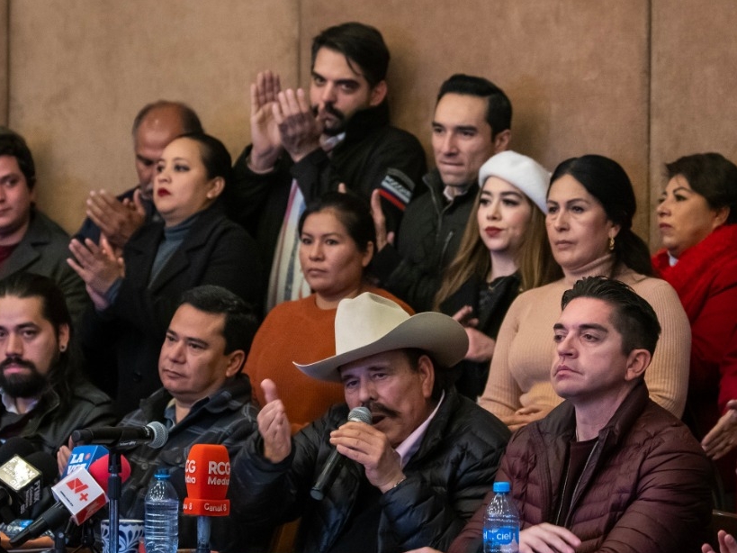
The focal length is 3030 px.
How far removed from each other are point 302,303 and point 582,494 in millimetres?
2896

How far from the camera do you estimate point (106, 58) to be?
511 inches

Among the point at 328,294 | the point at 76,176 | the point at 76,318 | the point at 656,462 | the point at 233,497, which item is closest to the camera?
the point at 656,462

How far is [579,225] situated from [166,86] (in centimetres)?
463

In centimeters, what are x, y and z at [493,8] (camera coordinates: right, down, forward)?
(45, -96, 1094)

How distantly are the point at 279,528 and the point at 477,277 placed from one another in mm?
1469

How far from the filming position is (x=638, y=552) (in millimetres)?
6045

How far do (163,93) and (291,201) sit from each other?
232 centimetres

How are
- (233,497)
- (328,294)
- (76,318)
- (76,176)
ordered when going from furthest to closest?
(76,176), (76,318), (328,294), (233,497)

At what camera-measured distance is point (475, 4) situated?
1102 centimetres

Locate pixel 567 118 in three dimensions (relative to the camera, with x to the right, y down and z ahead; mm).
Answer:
(692, -550, 10557)

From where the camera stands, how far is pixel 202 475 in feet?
20.1

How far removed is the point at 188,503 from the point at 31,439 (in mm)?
2819

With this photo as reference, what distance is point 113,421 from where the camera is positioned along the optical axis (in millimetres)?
8828

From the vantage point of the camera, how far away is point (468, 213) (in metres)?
9.69

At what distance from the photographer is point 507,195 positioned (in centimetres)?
915

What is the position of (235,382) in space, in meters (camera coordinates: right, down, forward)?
(-0.37, 0.29, 8.45)

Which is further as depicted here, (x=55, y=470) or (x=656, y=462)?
(x=55, y=470)

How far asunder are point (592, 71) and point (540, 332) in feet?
7.81

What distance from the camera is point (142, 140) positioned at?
1148cm

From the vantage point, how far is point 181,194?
10349 mm

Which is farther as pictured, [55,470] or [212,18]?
[212,18]
